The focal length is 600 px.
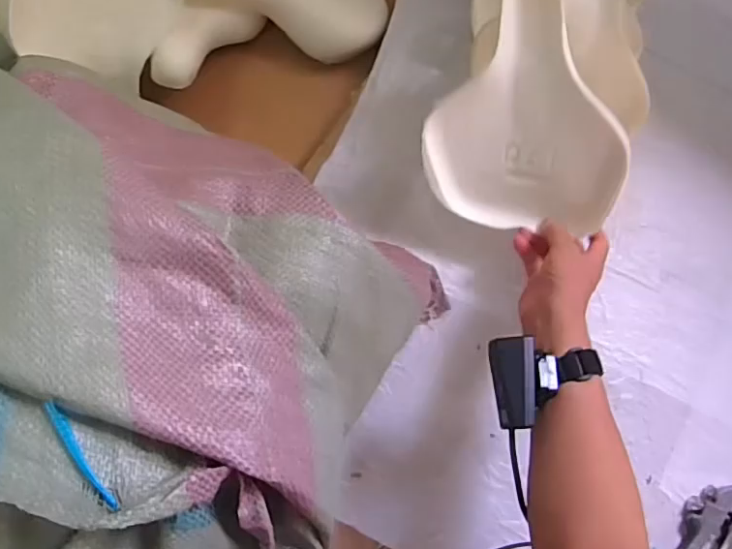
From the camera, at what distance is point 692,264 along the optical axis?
609 mm

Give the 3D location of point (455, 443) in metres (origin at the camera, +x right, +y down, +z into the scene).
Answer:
(0.091, 0.163, 0.562)

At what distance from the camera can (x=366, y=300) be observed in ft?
1.467

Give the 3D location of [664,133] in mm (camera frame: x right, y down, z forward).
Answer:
(372, -162, 650)

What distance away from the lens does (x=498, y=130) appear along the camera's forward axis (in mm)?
538

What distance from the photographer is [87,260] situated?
0.338 m

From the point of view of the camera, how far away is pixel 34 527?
0.303 meters

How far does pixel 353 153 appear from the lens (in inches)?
25.01

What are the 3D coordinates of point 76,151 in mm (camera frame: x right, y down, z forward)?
(-191, -82, 356)

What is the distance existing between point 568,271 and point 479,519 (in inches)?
10.02

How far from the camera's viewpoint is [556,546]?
0.370 metres

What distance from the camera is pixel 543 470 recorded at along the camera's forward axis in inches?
16.41

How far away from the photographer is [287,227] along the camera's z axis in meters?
0.427
